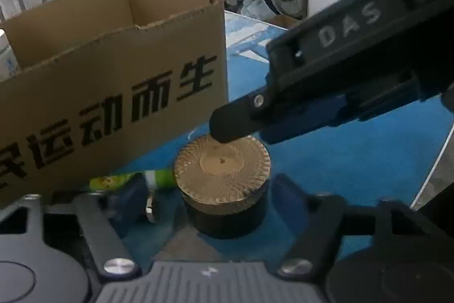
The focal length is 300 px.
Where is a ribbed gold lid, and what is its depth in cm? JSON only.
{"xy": [220, 180], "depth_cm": 16.3}
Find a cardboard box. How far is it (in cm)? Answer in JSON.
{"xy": [121, 62], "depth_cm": 19.2}
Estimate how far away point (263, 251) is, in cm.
17.0
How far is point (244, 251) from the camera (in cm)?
17.2
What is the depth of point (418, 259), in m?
0.05
